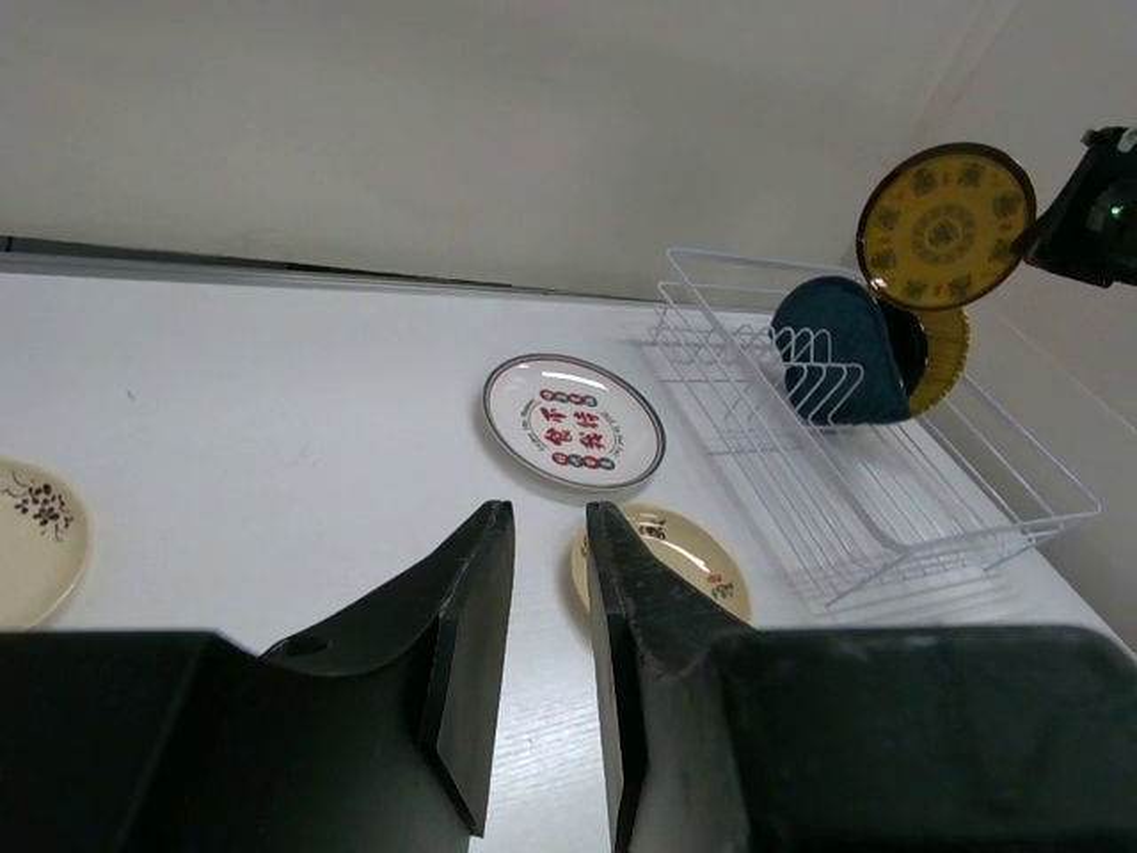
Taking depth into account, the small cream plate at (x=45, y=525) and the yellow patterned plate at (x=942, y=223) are 73 centimeters apart.
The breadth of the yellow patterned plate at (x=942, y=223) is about 13 centimeters.
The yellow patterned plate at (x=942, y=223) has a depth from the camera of 62 centimeters.
